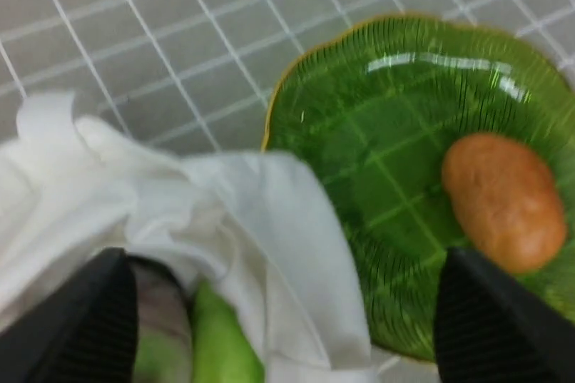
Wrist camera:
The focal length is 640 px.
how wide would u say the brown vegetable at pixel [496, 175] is Just about 2.4 in.
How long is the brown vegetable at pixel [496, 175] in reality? Maybe 3.5 in.
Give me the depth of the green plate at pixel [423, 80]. I'd say 18.5 in.
